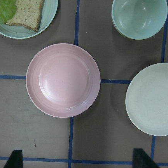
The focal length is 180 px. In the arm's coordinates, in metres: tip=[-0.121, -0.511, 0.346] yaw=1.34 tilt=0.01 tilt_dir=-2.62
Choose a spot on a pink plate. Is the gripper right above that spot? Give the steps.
Pink plate: at (63, 80)
Going straight down, the gripper lands at: (67, 96)
Error right in the picture ~ -0.013 m
Error up in the picture ~ 0.046 m
Picture right, in the arm's axes = (cos(yaw), sin(yaw)) = (cos(1.34), sin(1.34)) = (0.229, 0.973)
Picture up, in the arm's axes = (-sin(yaw), cos(yaw)) = (-0.973, 0.229)
Move = error right * picture right + error up * picture up = -0.013 * (0.229, 0.973) + 0.046 * (-0.973, 0.229) = (-0.048, -0.002) m
Target = tip + move = (-0.121, -0.511) + (-0.048, -0.002) = (-0.169, -0.513) m
Length of the move = sqrt((-0.048)**2 + (-0.002)**2) = 0.048 m
Lined up (within 0.02 m)? 0.048 >= 0.02, so no
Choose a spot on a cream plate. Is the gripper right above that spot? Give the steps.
Cream plate: at (156, 98)
Going straight down, the gripper lands at: (67, 96)
Error right in the picture ~ 0.249 m
Error up in the picture ~ -0.006 m
Picture right, in the arm's axes = (cos(yaw), sin(yaw)) = (cos(1.34), sin(1.34)) = (0.229, 0.973)
Picture up, in the arm's axes = (-sin(yaw), cos(yaw)) = (-0.973, 0.229)
Move = error right * picture right + error up * picture up = 0.249 * (0.229, 0.973) + (-0.006) * (-0.973, 0.229) = (0.063, 0.241) m
Target = tip + move = (-0.121, -0.511) + (0.063, 0.241) = (-0.058, -0.270) m
Length of the move = sqrt(0.063**2 + 0.241**2) = 0.249 m
Lined up (within 0.02 m)? 0.249 >= 0.02, so no
